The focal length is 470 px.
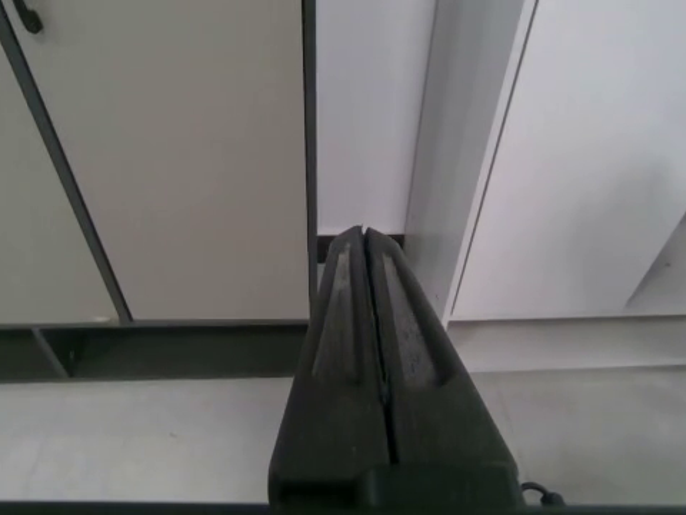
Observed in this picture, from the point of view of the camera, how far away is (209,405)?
60.9cm

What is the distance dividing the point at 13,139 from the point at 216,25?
0.210 m

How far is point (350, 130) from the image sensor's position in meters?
0.666

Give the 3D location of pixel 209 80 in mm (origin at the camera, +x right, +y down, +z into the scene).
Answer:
(-110, -145, 379)

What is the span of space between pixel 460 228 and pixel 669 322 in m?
0.443

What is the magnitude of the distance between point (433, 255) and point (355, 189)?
18.7 centimetres

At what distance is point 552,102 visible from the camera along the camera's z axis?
398 mm

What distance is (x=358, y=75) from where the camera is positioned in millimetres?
622

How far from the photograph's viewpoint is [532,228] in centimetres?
48.8

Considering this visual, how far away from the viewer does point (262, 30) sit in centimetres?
36.0

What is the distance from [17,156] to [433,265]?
1.530 ft

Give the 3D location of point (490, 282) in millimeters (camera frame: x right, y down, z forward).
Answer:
(168, 29, 537)

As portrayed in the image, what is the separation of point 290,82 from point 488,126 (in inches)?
7.01

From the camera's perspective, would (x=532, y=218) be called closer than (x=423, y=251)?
Yes

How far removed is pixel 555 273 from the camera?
53.4 cm

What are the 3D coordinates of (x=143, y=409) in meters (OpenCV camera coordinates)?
(-0.263, 0.201, 0.601)

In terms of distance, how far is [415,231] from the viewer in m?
0.701

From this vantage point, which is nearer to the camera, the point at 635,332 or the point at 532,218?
the point at 532,218

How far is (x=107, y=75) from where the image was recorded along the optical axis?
0.371 m

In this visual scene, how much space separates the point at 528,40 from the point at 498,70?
34 millimetres

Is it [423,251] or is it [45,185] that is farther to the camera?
[423,251]
